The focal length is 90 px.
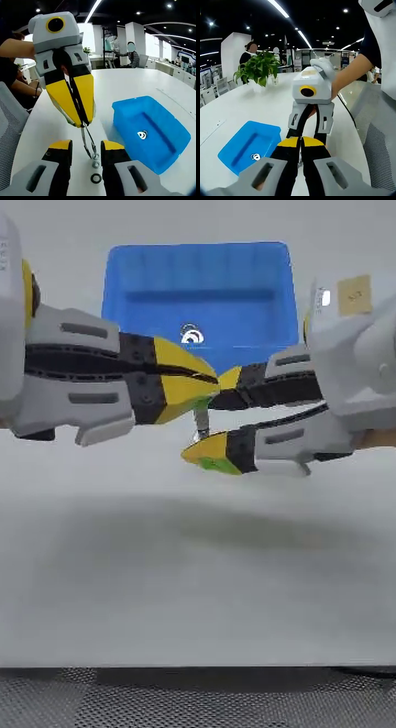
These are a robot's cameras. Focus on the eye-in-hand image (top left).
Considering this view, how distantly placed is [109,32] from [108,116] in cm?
192.8

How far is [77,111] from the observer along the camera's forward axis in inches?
2.83

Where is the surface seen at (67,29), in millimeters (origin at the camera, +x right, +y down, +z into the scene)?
(-42, -106, 98)

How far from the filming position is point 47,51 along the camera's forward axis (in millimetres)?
109

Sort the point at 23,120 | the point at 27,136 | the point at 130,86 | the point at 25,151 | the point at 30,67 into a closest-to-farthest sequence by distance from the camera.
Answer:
the point at 25,151, the point at 27,136, the point at 23,120, the point at 130,86, the point at 30,67

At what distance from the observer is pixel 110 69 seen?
2.398 ft

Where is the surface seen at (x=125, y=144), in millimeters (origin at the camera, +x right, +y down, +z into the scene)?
(57, 91, 155)

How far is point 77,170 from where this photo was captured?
0.107m

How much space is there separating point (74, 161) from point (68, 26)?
0.223 metres

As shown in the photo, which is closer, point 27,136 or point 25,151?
point 25,151

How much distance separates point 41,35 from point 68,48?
0.167 feet

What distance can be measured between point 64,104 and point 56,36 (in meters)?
0.108

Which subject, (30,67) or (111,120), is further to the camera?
(30,67)

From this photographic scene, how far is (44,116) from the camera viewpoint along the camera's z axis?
0.221 meters

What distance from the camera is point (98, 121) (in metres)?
0.216

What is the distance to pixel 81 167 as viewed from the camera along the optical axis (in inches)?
4.45

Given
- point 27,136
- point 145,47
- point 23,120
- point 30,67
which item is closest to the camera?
point 27,136

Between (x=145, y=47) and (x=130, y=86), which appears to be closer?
(x=130, y=86)

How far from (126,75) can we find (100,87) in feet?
0.905

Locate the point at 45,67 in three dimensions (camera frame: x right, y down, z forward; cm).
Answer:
(-6.6, -4.0, 9.3)

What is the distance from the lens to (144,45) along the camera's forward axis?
3376mm

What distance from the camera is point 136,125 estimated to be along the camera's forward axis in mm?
196

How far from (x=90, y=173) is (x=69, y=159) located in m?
0.078
